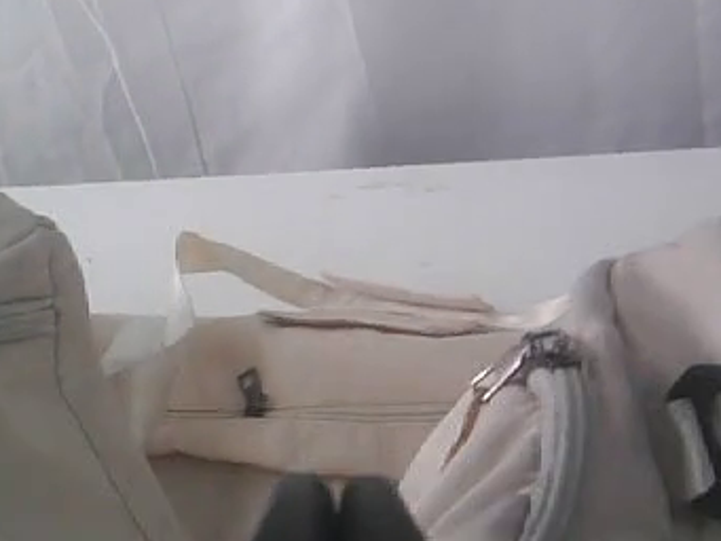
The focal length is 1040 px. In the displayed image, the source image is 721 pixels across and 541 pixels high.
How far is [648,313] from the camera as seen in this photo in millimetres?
324

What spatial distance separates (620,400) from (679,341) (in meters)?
0.05

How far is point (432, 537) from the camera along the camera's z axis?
0.773 feet

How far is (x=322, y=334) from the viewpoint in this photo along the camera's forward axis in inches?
21.79

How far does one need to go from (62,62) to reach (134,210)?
16.1 cm

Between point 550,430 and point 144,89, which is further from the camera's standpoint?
point 144,89

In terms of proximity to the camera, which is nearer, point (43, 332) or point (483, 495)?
point (483, 495)

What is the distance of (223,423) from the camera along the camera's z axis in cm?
52.1

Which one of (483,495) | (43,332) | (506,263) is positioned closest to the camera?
(483,495)

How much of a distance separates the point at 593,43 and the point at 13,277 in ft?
1.62

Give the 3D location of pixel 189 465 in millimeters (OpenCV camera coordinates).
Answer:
(-86, 98, 519)

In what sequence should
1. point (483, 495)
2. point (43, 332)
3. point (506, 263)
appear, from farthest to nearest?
point (506, 263), point (43, 332), point (483, 495)

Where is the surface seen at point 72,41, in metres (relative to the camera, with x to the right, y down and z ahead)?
(-0.234, -0.186, 0.843)

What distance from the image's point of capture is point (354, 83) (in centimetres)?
81.5

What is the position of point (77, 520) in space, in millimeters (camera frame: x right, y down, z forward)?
(-112, 99, 409)

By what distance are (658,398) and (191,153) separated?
64.3cm

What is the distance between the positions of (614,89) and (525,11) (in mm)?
89

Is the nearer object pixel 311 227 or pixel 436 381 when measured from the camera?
pixel 436 381

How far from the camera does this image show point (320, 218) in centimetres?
72.6

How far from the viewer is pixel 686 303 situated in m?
0.32

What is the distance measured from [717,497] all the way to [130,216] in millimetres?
589

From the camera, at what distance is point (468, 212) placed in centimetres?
69.8

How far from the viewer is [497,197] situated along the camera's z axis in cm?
70.6
